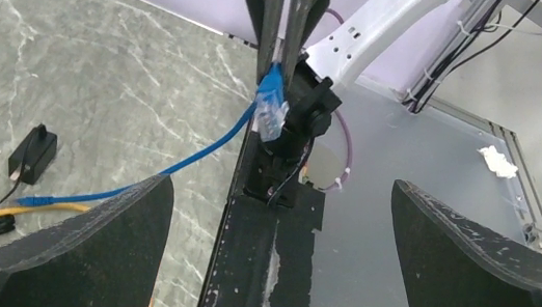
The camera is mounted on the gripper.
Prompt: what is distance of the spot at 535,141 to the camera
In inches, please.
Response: Roughly 46.0 inches.

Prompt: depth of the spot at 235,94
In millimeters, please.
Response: About 705 millimeters from the camera.

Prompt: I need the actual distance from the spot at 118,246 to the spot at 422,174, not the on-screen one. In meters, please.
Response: roughly 0.705 meters

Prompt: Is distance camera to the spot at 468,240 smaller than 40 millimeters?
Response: no

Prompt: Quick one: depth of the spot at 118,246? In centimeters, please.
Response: Somewhere near 10.9 centimeters.

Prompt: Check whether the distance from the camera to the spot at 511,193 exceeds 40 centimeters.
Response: yes

